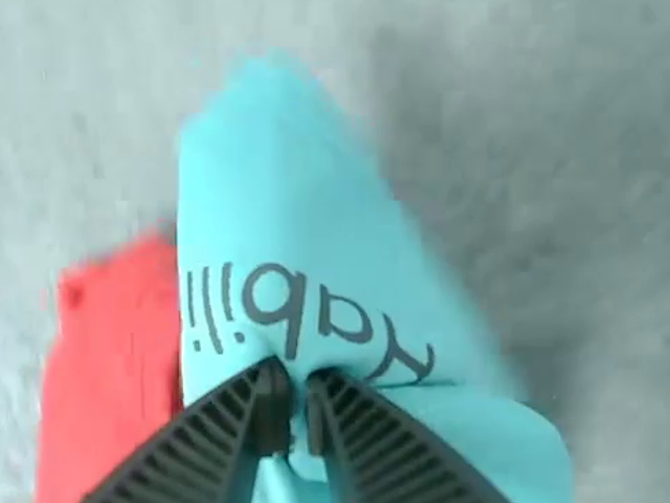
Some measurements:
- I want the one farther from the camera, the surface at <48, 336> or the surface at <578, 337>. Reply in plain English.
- From the camera's viewpoint, the farther of the surface at <48, 336> and the surface at <578, 337> is the surface at <48, 336>.
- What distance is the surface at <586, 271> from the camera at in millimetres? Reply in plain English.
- The estimated depth of the surface at <586, 271> from the camera is 236 millimeters.
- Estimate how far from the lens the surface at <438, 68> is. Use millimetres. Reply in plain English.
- From the viewpoint of this photo, the surface at <438, 68> is 252 millimeters away.
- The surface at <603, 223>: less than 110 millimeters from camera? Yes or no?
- no
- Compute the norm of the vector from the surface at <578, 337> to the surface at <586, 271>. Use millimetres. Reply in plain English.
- In the real scene, the surface at <578, 337> and the surface at <586, 271> are separated by 25 millimeters, point to point.
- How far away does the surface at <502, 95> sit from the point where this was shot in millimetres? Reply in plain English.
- Seen from the camera, the surface at <502, 95> lies at a depth of 246 millimeters.
